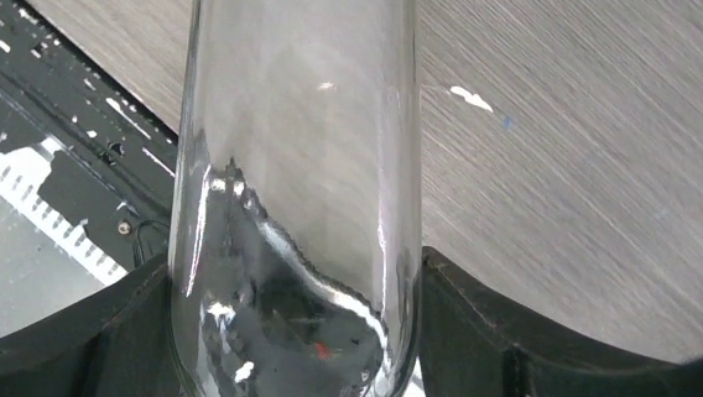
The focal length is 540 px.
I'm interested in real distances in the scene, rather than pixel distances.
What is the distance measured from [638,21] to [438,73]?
117mm

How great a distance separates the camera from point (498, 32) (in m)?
0.331

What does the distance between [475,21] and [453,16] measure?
1.4 cm

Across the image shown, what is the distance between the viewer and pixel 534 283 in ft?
1.227

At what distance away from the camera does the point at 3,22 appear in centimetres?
35.5

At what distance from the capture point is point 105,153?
0.373m

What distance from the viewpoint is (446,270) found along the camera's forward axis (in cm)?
11.9

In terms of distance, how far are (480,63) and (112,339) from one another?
30.0 cm

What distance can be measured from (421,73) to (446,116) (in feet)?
0.105

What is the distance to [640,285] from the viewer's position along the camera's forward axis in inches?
14.46

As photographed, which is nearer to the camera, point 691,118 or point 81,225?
point 691,118

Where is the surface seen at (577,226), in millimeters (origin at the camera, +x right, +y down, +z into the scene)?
(147, 18, 360)

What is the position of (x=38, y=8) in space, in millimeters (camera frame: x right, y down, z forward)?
(-215, -131, 349)

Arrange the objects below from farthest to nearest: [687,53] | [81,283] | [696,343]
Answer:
1. [81,283]
2. [696,343]
3. [687,53]

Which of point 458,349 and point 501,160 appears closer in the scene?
point 458,349

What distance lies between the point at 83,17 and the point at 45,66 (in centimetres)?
4.6

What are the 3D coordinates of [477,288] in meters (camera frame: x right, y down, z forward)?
(0.025, 0.018, 0.109)

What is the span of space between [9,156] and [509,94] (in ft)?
1.172

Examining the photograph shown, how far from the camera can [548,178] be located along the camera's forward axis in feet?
1.158

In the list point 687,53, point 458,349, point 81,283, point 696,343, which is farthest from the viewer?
point 81,283

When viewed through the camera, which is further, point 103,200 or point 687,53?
point 103,200

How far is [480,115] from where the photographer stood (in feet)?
1.133

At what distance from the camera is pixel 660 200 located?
0.351 m
